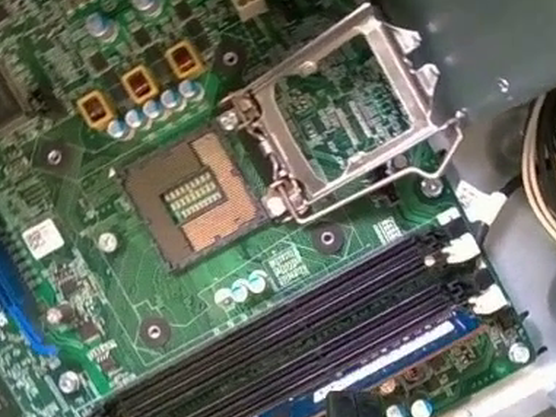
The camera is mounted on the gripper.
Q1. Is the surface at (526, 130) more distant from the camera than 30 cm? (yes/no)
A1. No

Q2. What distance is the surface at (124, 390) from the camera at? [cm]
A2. 21.6 cm

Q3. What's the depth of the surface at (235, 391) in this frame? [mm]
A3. 213 mm

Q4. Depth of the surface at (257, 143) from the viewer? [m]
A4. 0.215 m

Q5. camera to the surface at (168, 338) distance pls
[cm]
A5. 21.9 cm

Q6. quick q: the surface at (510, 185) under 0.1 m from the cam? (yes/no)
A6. No

